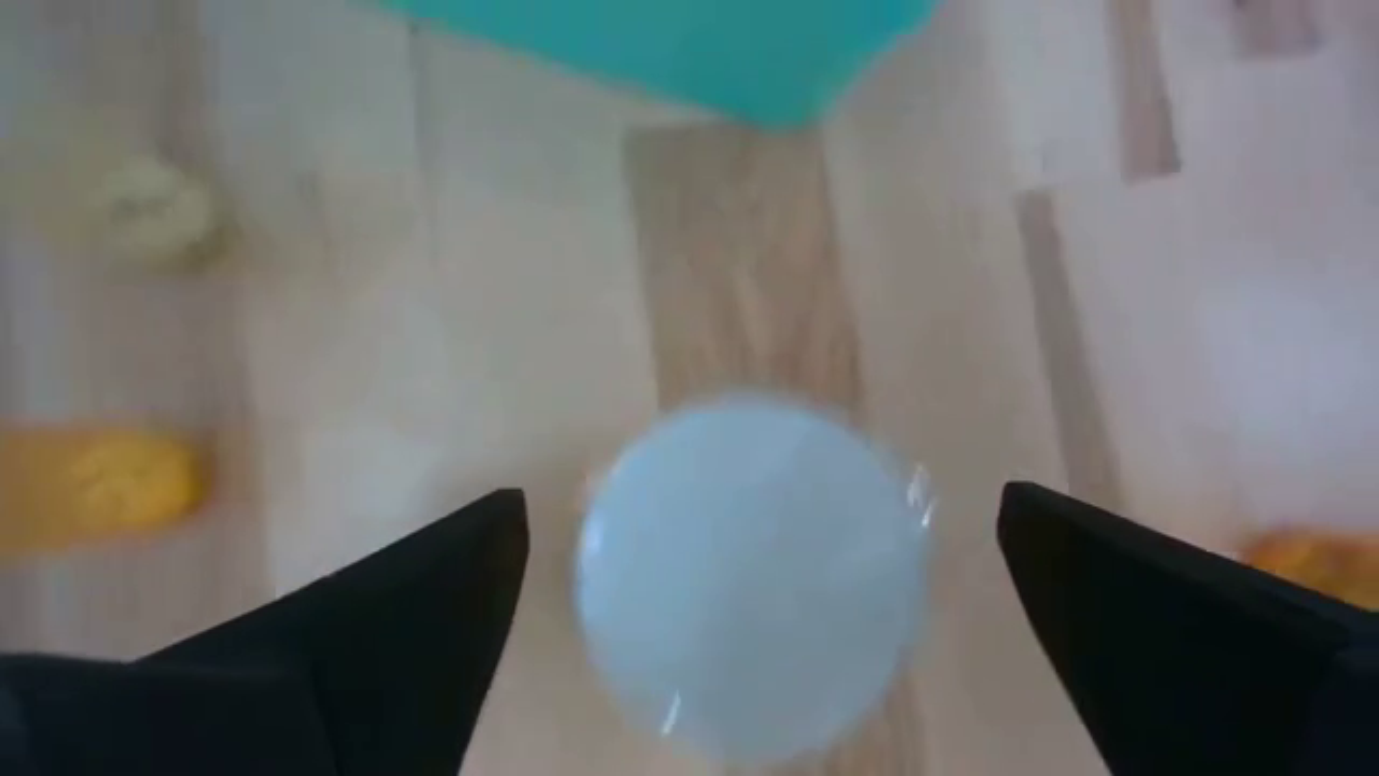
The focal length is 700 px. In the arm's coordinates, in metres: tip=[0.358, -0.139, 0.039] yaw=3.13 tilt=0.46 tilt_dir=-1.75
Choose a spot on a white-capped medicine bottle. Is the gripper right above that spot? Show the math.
White-capped medicine bottle: at (753, 572)
Going straight down, the gripper lands at: (760, 517)
Gap right in the image: about -0.002 m
Gap up in the image: about -0.008 m
Image right, in the arm's axes = (cos(yaw), sin(yaw)) = (cos(3.13), sin(3.13)) = (-1.000, 0.012)
Image up, in the arm's axes = (-sin(yaw), cos(yaw)) = (-0.012, -1.000)
Move = gap right * image right + gap up * image up = -0.002 * (-1.000, 0.012) + (-0.008) * (-0.012, -1.000) = (0.002, 0.008) m
Goal = tip + move = (0.358, -0.139) + (0.002, 0.008) = (0.360, -0.131) m
Distance to move = sqrt(0.002^2 + 0.008^2) = 0.008 m
Lined up (within 0.02 m)? 0.008 < 0.02, so yes
